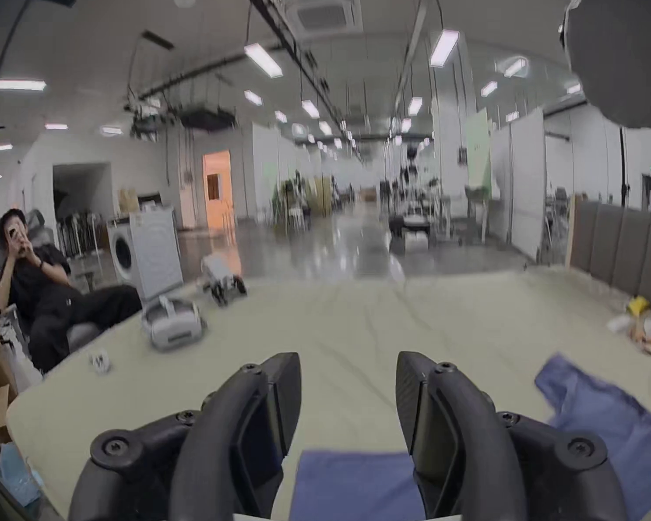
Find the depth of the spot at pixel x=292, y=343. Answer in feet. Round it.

The spot at pixel x=292, y=343 has a depth from the camera of 2 feet.

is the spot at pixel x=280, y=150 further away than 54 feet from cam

No

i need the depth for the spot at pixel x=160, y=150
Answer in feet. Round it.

Relative to the camera, the spot at pixel x=160, y=150 sits at a depth of 20 feet.

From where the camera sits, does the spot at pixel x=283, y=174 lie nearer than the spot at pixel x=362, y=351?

No

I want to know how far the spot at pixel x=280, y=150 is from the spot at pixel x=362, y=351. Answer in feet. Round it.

The spot at pixel x=362, y=351 lies at a distance from the spot at pixel x=280, y=150 of about 24 feet.

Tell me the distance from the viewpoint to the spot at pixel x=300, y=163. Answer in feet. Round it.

The camera is separated from the spot at pixel x=300, y=163 by 23 feet.

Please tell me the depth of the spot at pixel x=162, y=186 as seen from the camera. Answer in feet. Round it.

Seen from the camera, the spot at pixel x=162, y=186 lies at a depth of 20 feet.

